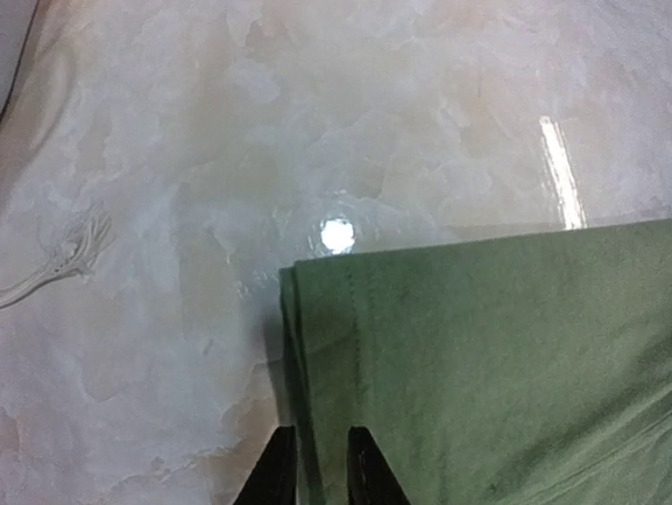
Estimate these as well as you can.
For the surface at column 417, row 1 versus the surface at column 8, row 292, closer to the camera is the surface at column 8, row 292.
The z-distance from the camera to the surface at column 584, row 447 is 5 inches.
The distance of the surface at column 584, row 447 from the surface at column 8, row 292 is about 10 inches.
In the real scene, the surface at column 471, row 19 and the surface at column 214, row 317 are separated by 7 inches, point to point.
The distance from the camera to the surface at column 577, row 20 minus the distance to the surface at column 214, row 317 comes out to 1 inch.
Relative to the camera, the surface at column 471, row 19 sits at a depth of 6 inches.
